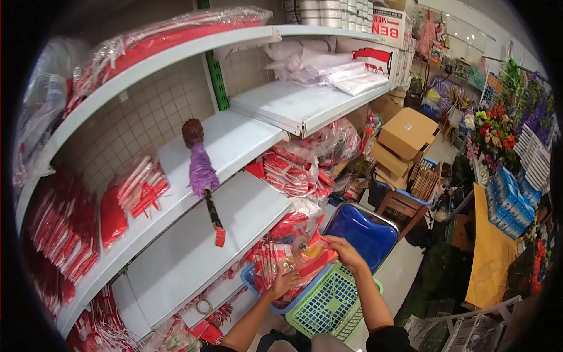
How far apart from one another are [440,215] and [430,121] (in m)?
1.226

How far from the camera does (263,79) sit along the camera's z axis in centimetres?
79.2

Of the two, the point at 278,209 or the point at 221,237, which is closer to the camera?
the point at 221,237

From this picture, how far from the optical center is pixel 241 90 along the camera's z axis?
76.0 cm

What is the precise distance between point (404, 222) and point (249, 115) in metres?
1.276

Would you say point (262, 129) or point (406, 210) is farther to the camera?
point (406, 210)

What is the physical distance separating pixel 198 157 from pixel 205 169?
0.055m

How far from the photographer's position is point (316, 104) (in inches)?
24.39

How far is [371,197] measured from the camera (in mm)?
1264

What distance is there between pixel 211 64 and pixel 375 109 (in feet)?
4.270

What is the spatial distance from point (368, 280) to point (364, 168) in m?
1.246

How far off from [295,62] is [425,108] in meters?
3.051

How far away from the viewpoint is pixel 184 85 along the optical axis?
0.530 meters

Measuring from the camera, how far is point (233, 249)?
2.090 ft

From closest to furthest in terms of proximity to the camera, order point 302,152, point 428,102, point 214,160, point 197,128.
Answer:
1. point 214,160
2. point 197,128
3. point 302,152
4. point 428,102

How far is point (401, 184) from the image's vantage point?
2.903ft

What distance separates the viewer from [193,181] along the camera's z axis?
351 millimetres

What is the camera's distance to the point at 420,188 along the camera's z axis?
806 millimetres

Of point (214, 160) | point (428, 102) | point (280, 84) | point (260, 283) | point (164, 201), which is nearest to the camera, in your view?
point (164, 201)

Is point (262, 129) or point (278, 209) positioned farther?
point (278, 209)

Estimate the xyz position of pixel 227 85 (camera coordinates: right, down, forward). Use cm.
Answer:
(-26.7, -40.0, 68.4)

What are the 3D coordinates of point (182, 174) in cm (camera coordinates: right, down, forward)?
(-29.2, -0.7, 43.3)

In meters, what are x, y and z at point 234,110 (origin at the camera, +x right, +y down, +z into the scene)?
(-0.220, -0.273, 0.680)
